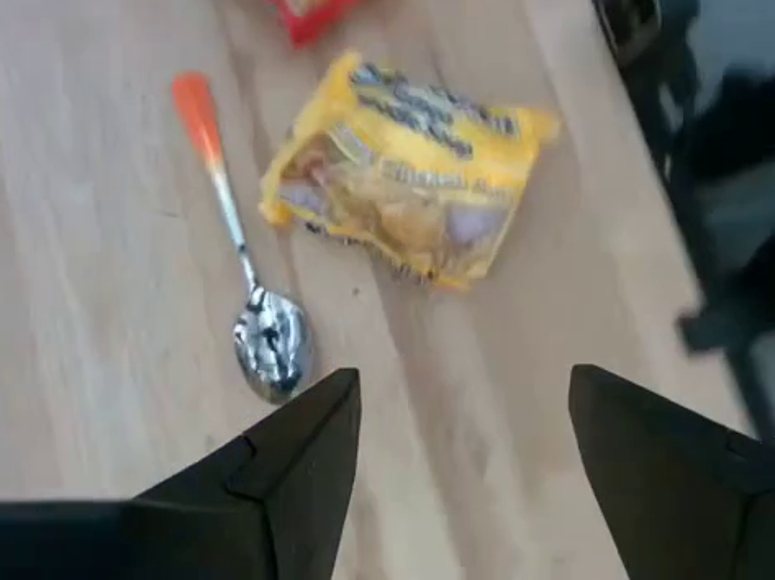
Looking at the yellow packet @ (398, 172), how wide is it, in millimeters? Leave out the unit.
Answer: 125
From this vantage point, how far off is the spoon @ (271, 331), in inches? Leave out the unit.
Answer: 10.8
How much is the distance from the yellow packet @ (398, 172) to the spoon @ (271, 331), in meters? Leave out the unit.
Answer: 0.104
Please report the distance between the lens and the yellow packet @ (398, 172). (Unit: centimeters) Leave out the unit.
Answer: 26.8
